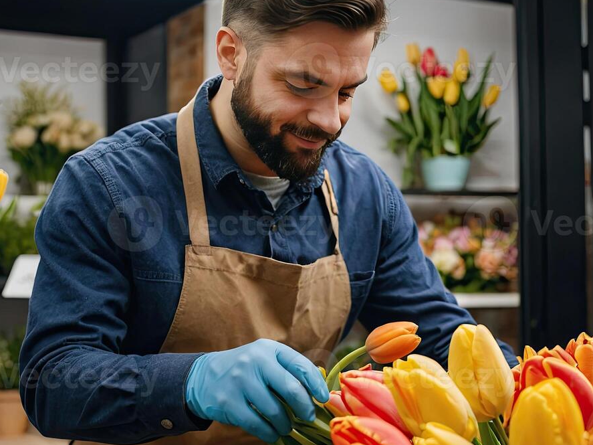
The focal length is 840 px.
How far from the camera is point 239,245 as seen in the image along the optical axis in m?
1.31

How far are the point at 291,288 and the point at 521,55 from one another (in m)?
1.39

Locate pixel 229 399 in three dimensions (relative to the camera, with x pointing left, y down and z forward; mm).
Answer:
(62, 164, 776)

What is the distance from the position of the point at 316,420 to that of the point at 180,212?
721mm

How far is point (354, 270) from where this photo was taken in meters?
1.43

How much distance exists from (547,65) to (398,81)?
52cm

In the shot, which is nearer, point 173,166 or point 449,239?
point 173,166

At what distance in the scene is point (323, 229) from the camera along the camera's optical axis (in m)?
1.41

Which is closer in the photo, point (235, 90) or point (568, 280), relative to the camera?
point (235, 90)

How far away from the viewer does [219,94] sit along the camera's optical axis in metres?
1.38

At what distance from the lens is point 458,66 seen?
2.65 m

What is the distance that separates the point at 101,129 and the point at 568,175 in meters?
1.47

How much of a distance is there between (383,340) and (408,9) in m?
2.20

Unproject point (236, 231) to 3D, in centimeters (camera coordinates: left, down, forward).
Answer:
(9, 1, 131)

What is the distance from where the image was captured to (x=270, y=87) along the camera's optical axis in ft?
3.84

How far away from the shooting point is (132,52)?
2.82 meters

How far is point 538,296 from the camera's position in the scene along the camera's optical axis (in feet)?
8.01

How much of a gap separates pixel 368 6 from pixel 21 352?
2.15ft

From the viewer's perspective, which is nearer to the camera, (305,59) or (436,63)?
(305,59)

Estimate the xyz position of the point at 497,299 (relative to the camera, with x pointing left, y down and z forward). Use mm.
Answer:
(-624, 239, 2604)

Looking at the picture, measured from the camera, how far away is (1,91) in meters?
2.64
